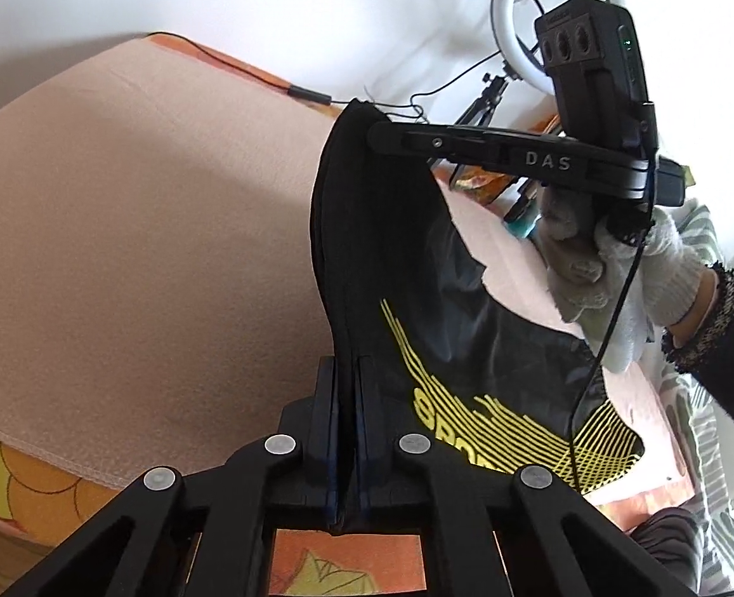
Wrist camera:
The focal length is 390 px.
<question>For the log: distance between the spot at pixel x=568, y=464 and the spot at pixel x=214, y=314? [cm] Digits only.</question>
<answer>33.6</answer>
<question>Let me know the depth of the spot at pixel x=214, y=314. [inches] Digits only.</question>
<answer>8.6</answer>
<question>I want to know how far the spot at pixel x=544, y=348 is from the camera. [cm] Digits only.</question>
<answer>43.2</answer>
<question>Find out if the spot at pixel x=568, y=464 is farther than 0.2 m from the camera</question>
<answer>Yes</answer>
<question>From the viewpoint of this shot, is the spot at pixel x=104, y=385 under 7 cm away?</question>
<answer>No</answer>
